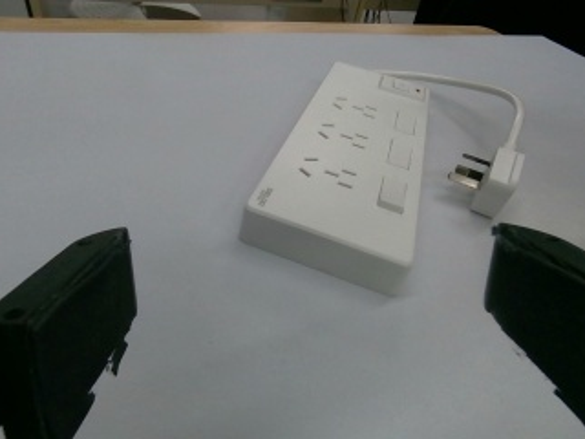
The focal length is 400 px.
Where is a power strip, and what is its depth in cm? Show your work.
Position in the image: (339, 165)
Edge pixels: (284, 146), (420, 196)
Apparent size = sqrt((420 - 284)**2 + (196 - 146)**2) = 145 px
Actual size ~ 8.3 cm
Distance from the camera = focal length * actual size / apparent size = 400 * 8.3 / 145 = 22.9 cm
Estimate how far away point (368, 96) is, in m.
0.305
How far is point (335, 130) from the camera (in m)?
0.261
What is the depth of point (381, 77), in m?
0.334
